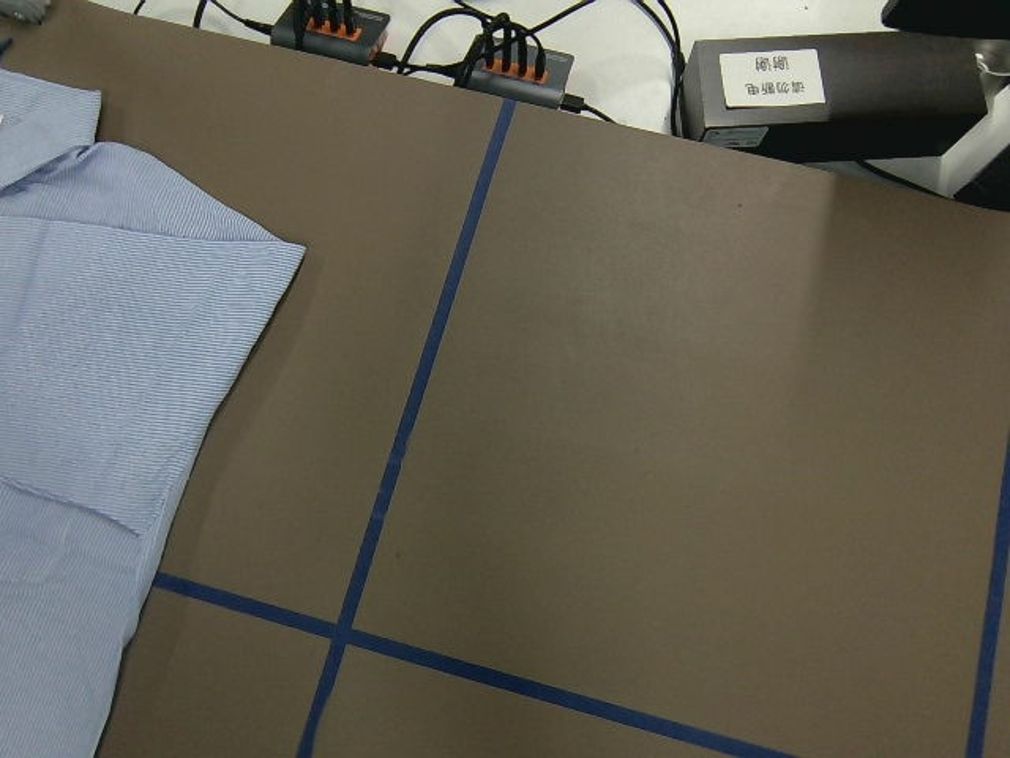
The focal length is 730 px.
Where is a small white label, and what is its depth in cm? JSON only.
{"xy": [774, 78], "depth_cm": 58.9}
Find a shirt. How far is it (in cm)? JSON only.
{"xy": [142, 288], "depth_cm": 52.5}
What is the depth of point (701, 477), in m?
0.49
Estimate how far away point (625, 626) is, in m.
0.47
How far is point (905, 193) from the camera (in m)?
0.53
